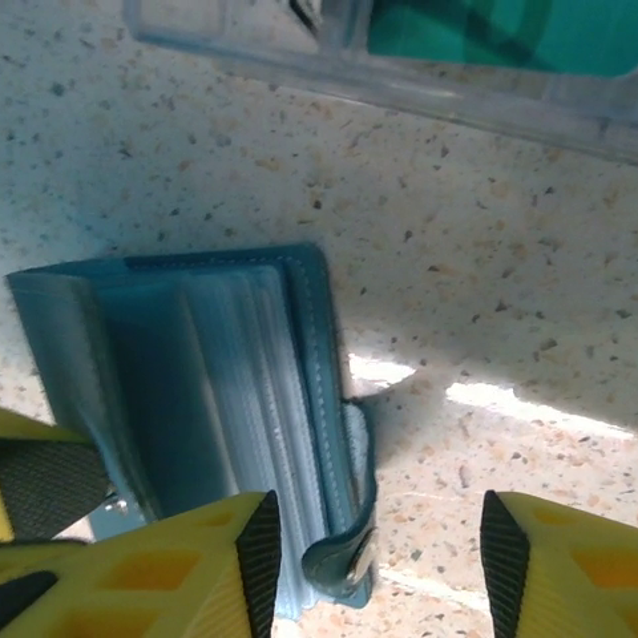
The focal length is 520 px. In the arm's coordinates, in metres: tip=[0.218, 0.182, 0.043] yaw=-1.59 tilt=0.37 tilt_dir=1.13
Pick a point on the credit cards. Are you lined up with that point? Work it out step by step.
Credit cards: at (517, 33)
Where the gripper would land: (430, 423)
Offset right in the picture ≈ 0.016 m
Offset up in the picture ≈ 0.081 m
Picture right, in the arm's axes = (cos(yaw), sin(yaw)) = (cos(-1.59), sin(-1.59)) = (-0.019, -1.000)
Picture up, in the arm's axes = (-sin(yaw), cos(yaw)) = (1.000, -0.019)
Move = offset right × picture right + offset up × picture up = 0.016 × (-0.019, -1.000) + 0.081 × (1.000, -0.019) = (0.081, -0.018) m
Goal = tip + move = (0.218, 0.182) + (0.081, -0.018) = (0.299, 0.164) m
Length of the move = √(0.081² + (-0.018)²) = 0.083 m
Lined up (within 0.02 m)? 0.083 ≥ 0.02, so no
